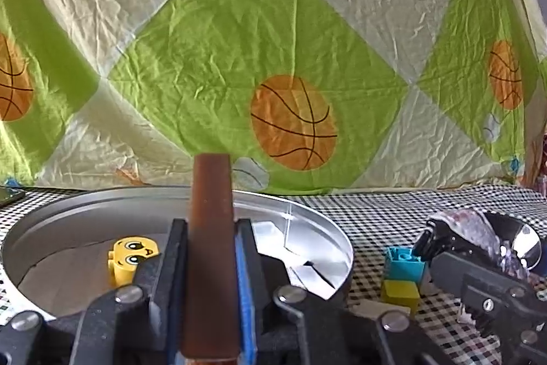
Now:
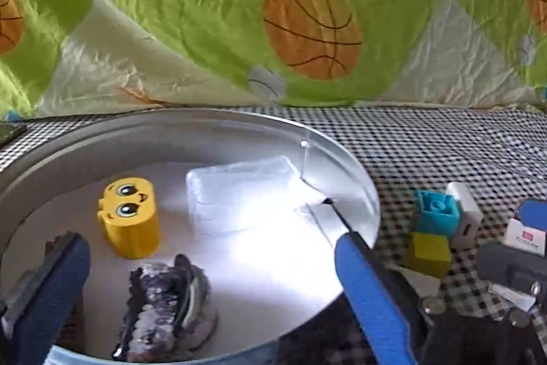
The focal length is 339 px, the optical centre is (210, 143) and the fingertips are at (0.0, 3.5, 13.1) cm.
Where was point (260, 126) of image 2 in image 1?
[247, 203]
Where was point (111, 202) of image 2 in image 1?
[121, 253]
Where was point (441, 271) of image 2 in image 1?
[411, 307]
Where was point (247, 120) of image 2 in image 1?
[236, 197]
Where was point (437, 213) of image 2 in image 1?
[404, 262]
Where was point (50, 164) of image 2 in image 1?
[62, 219]
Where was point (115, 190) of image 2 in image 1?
[123, 245]
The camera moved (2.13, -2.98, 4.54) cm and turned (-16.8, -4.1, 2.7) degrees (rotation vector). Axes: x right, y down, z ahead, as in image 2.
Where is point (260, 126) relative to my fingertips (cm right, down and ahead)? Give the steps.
Match in image 1: (247, 203)
Lens distortion: small
Corrected for the turn = (247, 203) rotated by (16.8, 4.1, -2.7) degrees = (272, 100)
Shift in y = 100 - 126 = -26 px
Pixels from centre = 100 - 143 = -43 px
Depth = (focal length × move down - pixels from centre × move ahead) / shift = (339 × (-2.98) - (-43) × 4.54) / (-26) = (-1010.22 - (-195.22)) / (-26) = -815 / (-26) = 31.3 cm
Right of the camera = (x - centre x) × depth / focal length = (260 - 210) × 31.3 / 339 = 4.6 cm
Down from the camera = (y - centre y) × depth / focal length = (126 - 143) × 31.3 / 339 = -1.6 cm
From the fingertips = (right, down, depth) - fingertips = (4.6, -1.6, 31.3) - (0.0, 3.5, 13.1) = (4.6, -5.1, 18.2) cm
Would the fingertips close on that exact spot? no
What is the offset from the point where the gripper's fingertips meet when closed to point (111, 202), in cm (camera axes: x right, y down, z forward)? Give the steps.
Match in image 1: (121, 253)
Lens distortion: too large to triangulate
Depth ≈ 23.9 cm
Right of the camera ≈ -7.3 cm
Down from the camera ≈ 4.3 cm
From the fingertips = (right, down, depth) - fingertips = (-7.3, 4.3, 23.9) - (0.0, 3.5, 13.1) = (-7.3, 0.8, 10.8) cm
Would the fingertips close on that exact spot? no
